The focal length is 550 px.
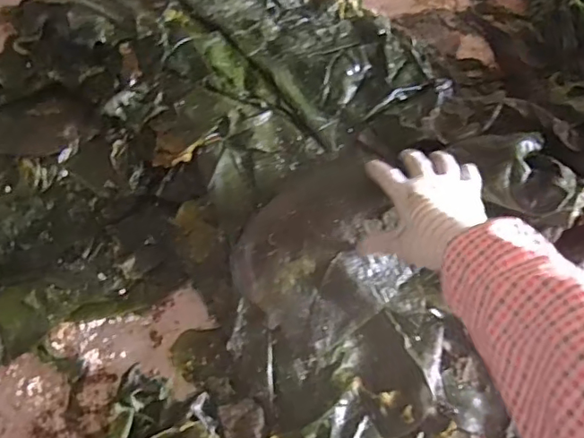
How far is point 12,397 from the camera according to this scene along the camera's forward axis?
1.954 feet

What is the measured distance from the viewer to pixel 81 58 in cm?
73.9

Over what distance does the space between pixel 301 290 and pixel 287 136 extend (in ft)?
0.662

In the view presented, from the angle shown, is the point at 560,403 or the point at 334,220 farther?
the point at 334,220

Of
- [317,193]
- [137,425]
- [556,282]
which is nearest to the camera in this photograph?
[556,282]

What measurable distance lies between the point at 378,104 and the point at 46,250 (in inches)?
17.34

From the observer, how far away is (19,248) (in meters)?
0.646

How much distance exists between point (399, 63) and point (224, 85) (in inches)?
9.46

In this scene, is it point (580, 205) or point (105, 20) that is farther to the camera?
point (105, 20)

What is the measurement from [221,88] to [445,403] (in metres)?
0.447

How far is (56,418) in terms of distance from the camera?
58.5cm

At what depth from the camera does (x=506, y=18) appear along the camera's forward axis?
84.0cm

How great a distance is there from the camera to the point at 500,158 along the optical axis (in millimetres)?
626

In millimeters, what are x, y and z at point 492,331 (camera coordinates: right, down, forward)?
(154, 86, 427)

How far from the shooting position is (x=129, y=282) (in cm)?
63.6

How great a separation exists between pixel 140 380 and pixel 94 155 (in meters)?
0.280

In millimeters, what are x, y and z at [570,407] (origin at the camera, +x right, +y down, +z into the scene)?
(175, 118, 351)

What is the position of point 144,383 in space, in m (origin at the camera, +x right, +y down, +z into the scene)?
(-0.155, 0.173, 0.591)

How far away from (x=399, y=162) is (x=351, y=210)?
7.6 cm

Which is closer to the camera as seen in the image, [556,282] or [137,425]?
[556,282]

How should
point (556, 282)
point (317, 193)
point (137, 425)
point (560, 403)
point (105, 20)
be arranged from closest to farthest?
point (560, 403)
point (556, 282)
point (137, 425)
point (317, 193)
point (105, 20)

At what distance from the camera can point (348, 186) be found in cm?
62.3

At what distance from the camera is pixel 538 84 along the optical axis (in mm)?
734
